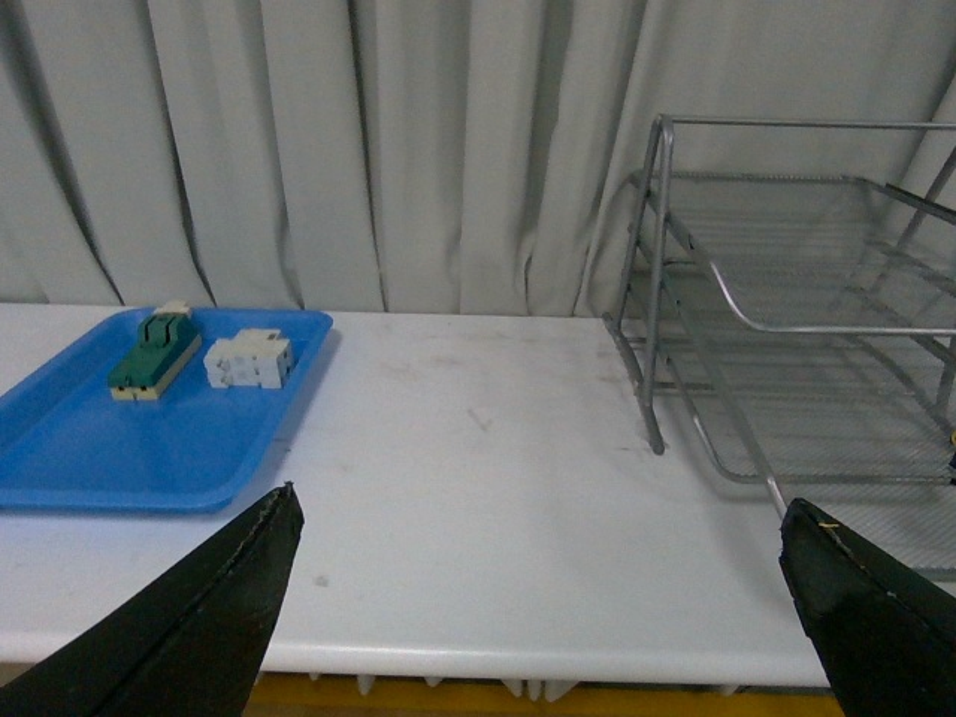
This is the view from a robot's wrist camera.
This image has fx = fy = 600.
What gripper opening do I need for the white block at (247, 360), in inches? Approx. 3.5 in.
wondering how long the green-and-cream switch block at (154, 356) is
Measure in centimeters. Approx. 12.0 cm.
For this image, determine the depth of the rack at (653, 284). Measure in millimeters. Approx. 545 mm.
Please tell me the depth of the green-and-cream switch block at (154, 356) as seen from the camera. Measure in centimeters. Approx. 61.9 cm.
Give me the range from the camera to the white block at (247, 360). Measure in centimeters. Approx. 60.9 cm.
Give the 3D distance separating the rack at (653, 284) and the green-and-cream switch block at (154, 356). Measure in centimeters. Approx. 50.8 cm.
